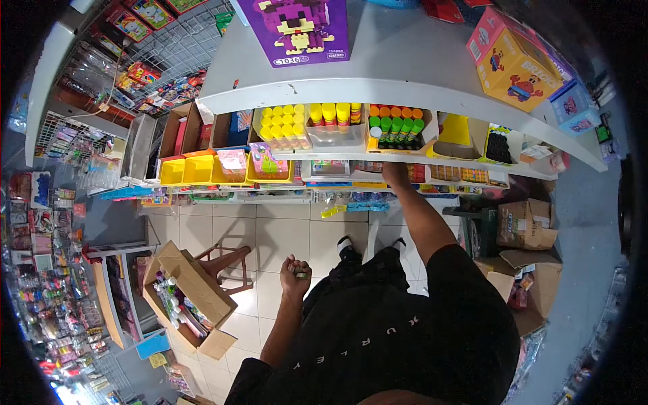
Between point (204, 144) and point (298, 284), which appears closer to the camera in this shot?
point (298, 284)

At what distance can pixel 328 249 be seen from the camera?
1400 mm

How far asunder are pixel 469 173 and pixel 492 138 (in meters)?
0.32

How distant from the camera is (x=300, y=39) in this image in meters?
0.14

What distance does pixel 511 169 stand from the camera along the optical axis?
1.165 ft

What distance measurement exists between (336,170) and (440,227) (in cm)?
39.1

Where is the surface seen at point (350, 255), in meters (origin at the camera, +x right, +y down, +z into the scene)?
(0.218, 0.329, 1.339)

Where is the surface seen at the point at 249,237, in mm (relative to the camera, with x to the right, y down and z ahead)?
(-501, 232, 1462)

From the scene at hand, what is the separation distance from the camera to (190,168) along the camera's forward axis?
0.78 m

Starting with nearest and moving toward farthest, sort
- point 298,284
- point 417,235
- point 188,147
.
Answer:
1. point 417,235
2. point 298,284
3. point 188,147

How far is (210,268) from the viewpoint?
1074 millimetres

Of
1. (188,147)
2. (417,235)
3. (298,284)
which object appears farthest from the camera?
(188,147)

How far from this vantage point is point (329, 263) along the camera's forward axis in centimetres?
134.1

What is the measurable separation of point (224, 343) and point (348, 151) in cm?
98.6

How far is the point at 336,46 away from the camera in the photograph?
146 millimetres

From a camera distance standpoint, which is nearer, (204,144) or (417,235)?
(417,235)

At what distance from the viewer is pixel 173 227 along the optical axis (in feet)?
5.24

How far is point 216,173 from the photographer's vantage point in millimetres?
743

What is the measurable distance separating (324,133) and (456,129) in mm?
315

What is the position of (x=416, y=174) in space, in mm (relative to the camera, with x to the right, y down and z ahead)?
(344, -108, 659)

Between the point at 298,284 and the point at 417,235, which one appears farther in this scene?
the point at 298,284

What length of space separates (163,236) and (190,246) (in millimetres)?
423

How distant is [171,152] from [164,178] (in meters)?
0.12
